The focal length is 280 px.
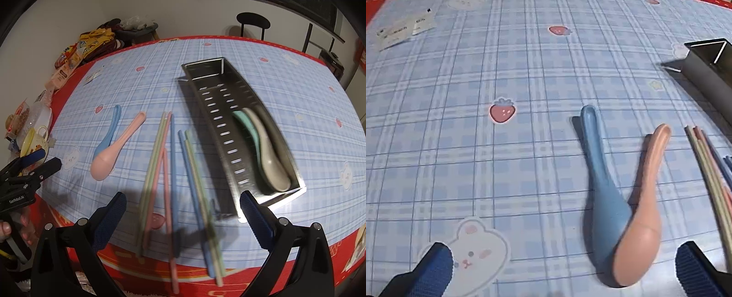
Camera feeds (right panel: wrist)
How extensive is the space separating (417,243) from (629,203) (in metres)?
0.171

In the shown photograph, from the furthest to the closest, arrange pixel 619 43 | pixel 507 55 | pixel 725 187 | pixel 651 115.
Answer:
1. pixel 619 43
2. pixel 507 55
3. pixel 651 115
4. pixel 725 187

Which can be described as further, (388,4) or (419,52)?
(388,4)

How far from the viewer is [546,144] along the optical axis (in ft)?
0.810

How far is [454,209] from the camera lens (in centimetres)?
20.8

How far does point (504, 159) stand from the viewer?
0.773 ft

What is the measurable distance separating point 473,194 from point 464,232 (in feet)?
0.106

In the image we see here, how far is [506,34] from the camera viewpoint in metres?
0.343

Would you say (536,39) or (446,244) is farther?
(536,39)

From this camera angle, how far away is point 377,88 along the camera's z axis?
0.931 ft

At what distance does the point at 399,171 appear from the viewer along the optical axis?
223 mm

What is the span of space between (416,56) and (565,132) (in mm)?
219

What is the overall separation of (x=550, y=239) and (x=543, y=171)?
0.188 feet

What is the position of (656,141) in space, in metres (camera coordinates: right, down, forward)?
(0.095, -0.007, 0.238)

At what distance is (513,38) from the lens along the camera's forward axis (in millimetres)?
338

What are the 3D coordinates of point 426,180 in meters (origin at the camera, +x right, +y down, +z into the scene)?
(-0.104, 0.026, 0.220)

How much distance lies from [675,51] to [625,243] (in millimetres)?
294

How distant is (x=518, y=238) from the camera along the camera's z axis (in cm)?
19.7

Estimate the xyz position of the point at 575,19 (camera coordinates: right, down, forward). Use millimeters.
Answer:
(36, -186, 374)

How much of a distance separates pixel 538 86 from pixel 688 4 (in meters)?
0.408

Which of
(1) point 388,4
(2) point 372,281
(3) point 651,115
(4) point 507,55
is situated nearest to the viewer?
(2) point 372,281

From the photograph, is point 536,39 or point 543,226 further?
point 536,39

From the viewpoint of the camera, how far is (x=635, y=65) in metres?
0.321
